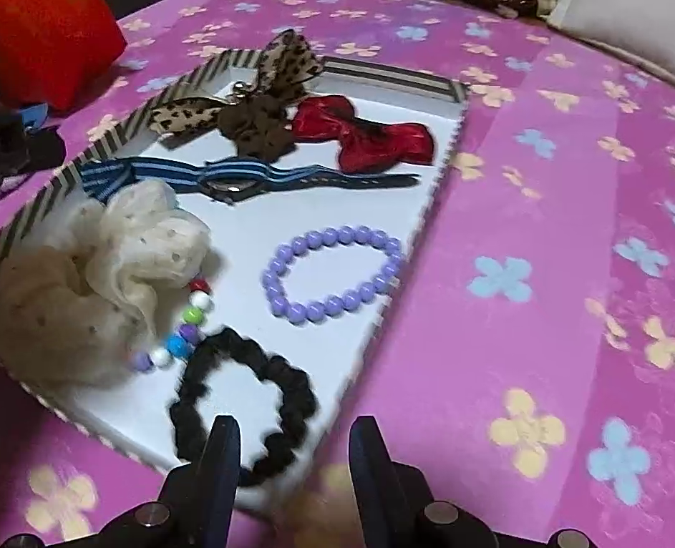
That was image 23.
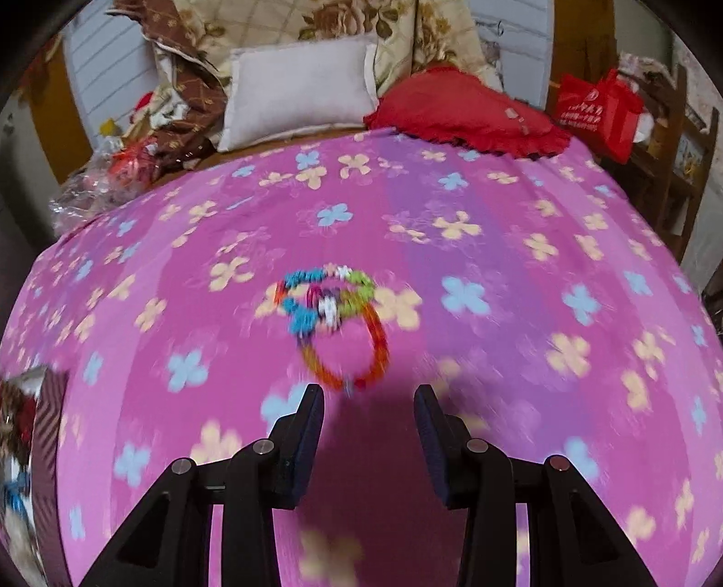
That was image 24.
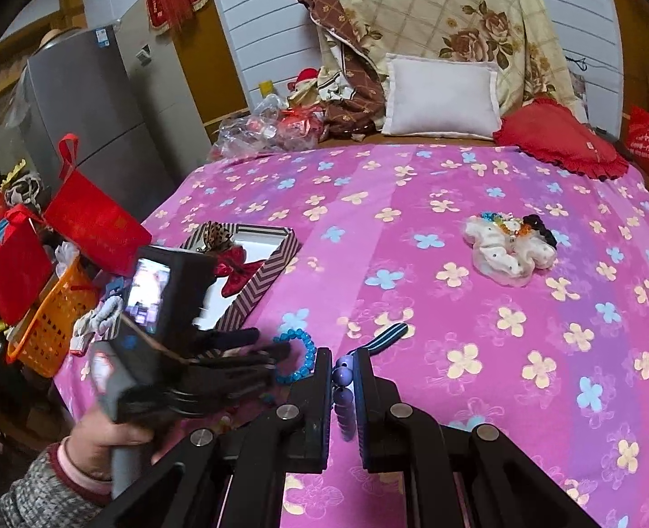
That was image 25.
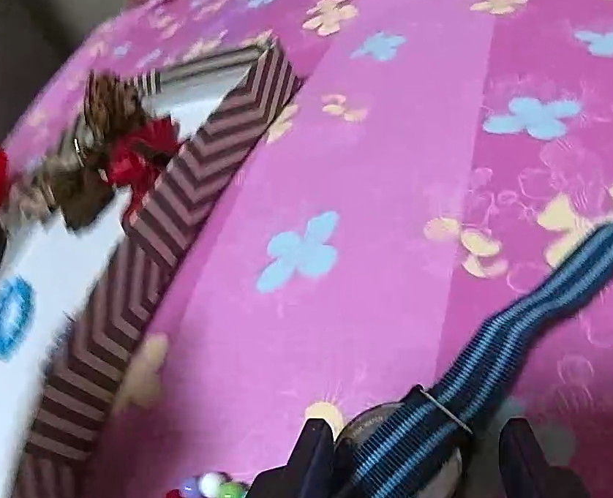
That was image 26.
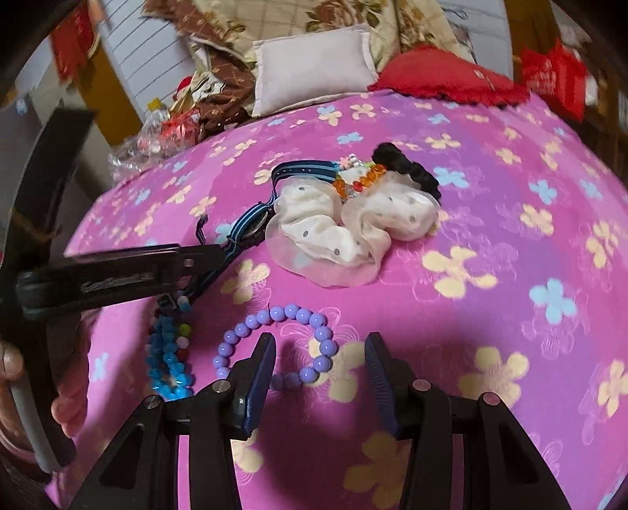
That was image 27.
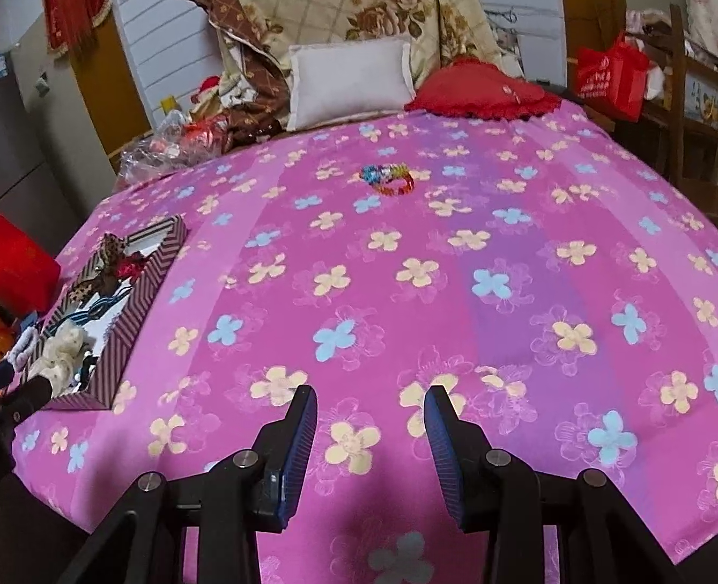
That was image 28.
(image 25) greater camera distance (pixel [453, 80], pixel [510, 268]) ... pixel [453, 80]
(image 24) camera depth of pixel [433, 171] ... 339 mm
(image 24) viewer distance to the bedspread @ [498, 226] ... 257 mm
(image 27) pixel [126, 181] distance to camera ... 603 mm
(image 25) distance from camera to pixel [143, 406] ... 120 mm
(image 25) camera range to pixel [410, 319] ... 287 mm
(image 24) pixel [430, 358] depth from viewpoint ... 173 mm
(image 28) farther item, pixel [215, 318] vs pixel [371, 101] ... pixel [371, 101]
